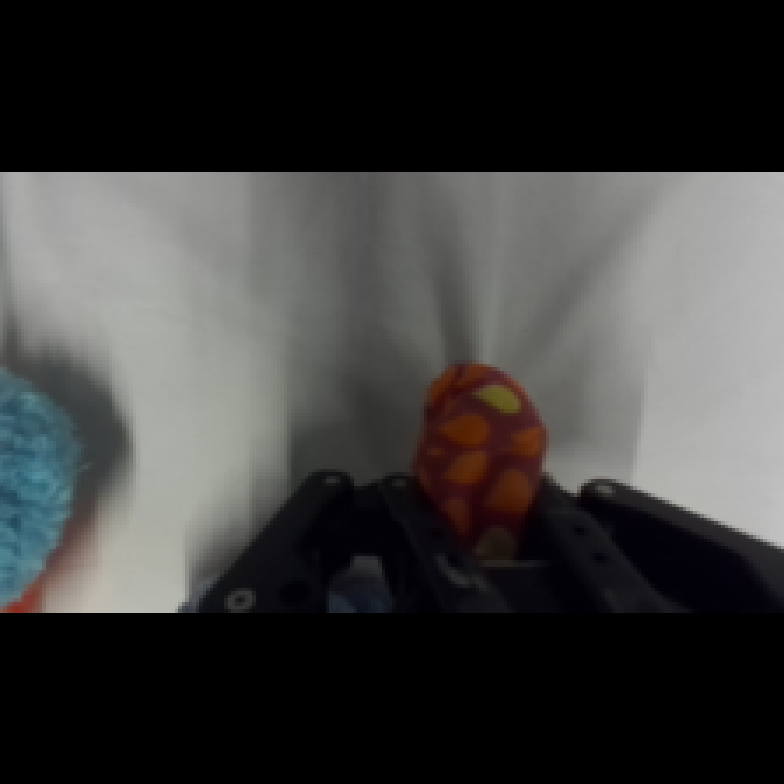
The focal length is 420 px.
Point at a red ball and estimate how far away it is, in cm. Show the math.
Location: (477, 449)
Edges: (421, 444), (541, 468)
Apparent size = √((541 - 421)² + (468 - 444)²) = 122 px
Physical size ≈ 3.2 cm
Depth = focal length × physical size / apparent size = 420 × 3.2 / 122 = 11.0 cm
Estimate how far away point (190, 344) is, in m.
0.149
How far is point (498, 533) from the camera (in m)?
0.107
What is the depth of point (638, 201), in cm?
15.4
